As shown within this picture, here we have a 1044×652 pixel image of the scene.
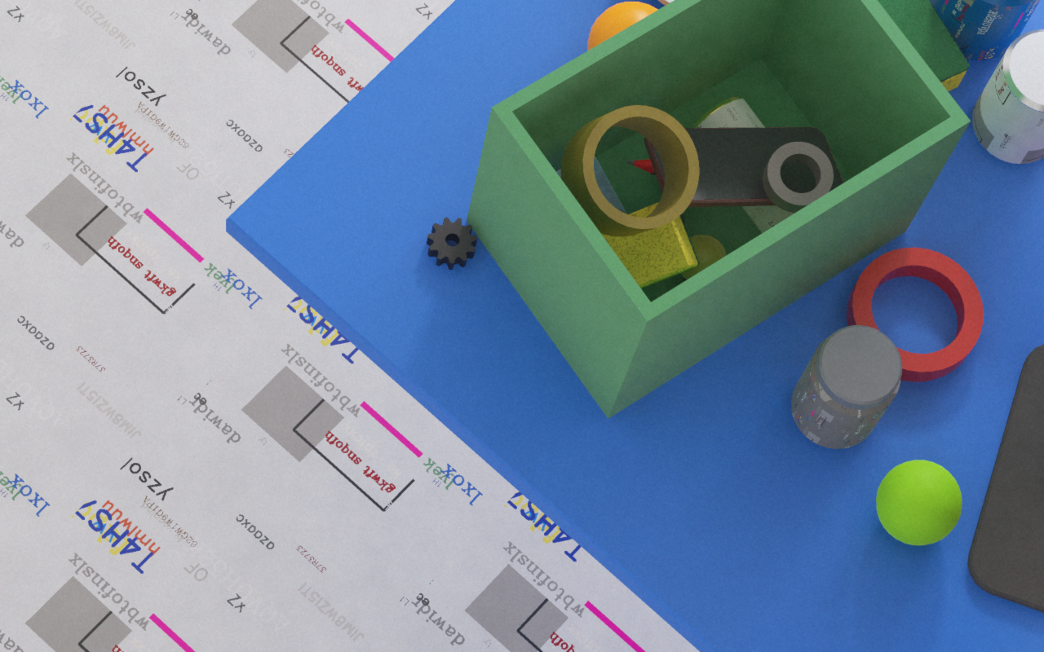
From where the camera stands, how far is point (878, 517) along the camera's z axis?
236.0cm

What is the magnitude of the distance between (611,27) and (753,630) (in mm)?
499

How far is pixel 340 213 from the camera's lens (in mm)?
2403

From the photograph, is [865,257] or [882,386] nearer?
[882,386]

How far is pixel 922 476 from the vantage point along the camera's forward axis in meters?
2.307

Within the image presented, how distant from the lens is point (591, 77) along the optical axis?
2.253m

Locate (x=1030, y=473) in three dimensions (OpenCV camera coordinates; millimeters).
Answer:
(403, 117, 2375)

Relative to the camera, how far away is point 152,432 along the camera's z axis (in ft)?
9.792

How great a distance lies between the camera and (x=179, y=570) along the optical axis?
2.938 m

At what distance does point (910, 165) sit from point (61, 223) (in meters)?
1.108

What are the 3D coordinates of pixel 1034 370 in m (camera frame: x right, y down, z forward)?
(0.412, 0.036, 2.407)

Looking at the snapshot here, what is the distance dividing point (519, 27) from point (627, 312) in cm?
38.3

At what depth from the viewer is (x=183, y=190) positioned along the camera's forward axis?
10.100 feet

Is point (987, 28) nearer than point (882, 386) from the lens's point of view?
No

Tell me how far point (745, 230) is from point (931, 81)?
0.244 metres

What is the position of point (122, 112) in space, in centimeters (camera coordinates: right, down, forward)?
(-41.4, -22.1, 310.2)

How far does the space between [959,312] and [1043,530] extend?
19.1cm

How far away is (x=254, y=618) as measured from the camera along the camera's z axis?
2.929 meters

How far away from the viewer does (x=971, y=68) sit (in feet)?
8.227

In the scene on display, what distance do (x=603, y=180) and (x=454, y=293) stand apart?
0.150 m
